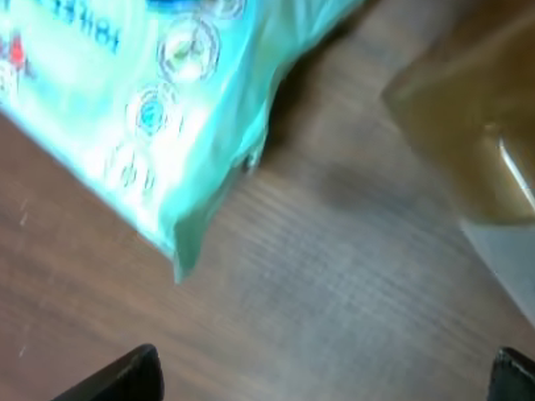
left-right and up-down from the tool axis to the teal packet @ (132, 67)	Left: 4 cm, up: 6 cm.
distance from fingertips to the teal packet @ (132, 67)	8 cm.
